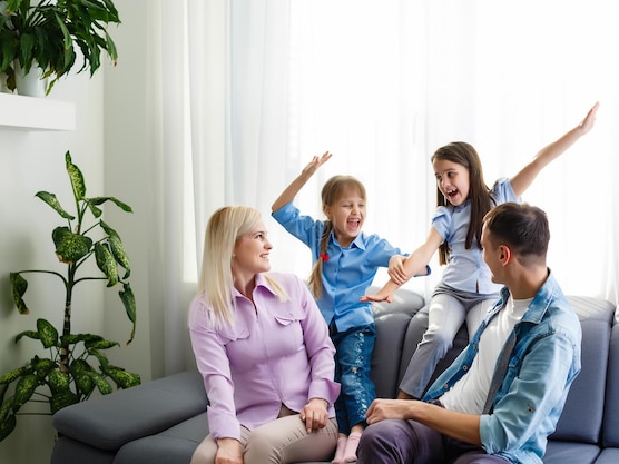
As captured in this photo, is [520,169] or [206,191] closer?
[520,169]

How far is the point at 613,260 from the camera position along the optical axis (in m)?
3.18

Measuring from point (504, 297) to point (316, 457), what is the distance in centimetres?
75

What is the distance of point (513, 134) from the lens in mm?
3336

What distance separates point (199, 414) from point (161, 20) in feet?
5.88

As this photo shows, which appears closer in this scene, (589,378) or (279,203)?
(589,378)

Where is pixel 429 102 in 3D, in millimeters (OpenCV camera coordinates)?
(463, -500, 3457)

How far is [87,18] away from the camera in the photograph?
3464mm

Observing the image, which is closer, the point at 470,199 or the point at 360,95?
the point at 470,199

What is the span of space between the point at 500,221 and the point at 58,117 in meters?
2.06

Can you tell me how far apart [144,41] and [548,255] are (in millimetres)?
2066

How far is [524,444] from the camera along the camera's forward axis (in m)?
2.30

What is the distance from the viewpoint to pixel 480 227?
9.92ft

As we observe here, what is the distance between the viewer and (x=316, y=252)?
339 cm

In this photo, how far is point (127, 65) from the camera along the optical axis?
414cm

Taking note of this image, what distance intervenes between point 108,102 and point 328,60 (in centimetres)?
116

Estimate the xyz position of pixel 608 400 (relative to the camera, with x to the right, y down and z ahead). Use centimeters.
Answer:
(95, 54, 285)

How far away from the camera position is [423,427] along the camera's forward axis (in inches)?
95.3

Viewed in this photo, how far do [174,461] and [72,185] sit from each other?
4.46 ft

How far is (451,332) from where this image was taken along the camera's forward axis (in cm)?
301

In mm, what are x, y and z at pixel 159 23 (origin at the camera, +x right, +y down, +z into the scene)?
(-680, -946, 4037)
